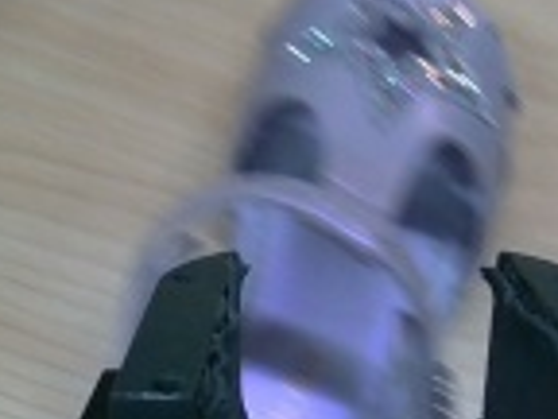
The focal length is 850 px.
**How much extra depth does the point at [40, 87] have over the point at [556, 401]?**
about 15.6 centimetres

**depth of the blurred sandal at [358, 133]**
about 18.2 centimetres

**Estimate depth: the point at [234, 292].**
about 9.8 centimetres

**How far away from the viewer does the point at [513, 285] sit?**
about 9.9 centimetres

